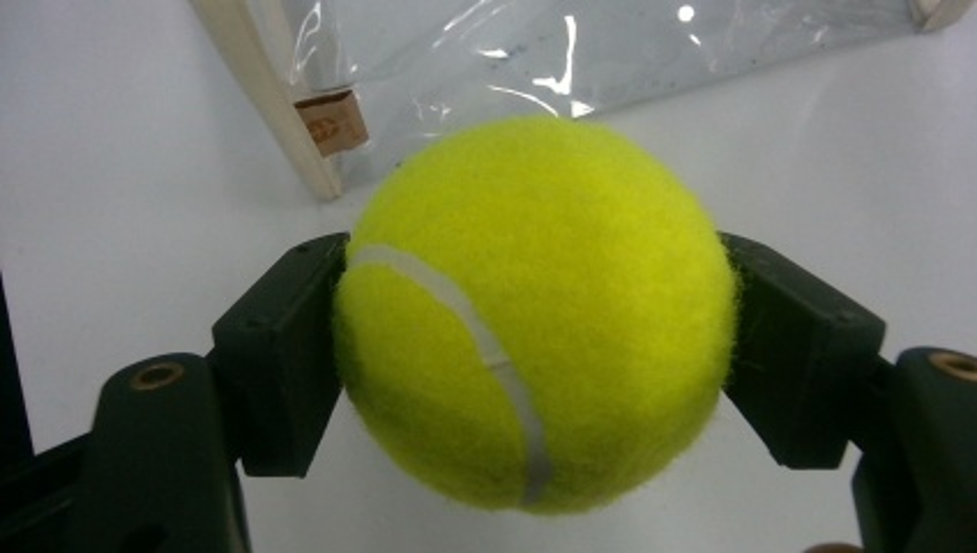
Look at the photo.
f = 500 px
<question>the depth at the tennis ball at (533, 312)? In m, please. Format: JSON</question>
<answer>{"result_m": 0.070}</answer>
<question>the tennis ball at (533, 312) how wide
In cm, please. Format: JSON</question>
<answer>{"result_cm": 6.6}</answer>
